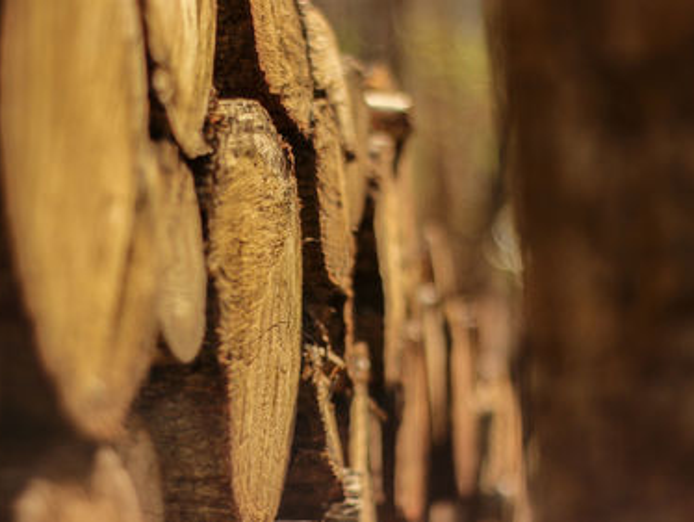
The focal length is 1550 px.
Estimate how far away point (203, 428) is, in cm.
69.6
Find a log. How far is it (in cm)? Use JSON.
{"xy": [180, 259], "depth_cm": 64.7}
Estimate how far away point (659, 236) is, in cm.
50.6
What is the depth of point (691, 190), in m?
0.50
